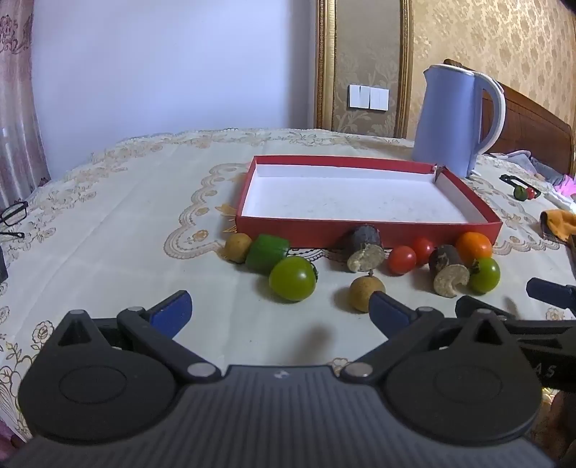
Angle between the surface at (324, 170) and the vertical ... 18°
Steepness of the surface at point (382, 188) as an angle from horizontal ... 2°
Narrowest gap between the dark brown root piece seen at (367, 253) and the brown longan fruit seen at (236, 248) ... 8.6 cm
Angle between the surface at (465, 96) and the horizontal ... 85°
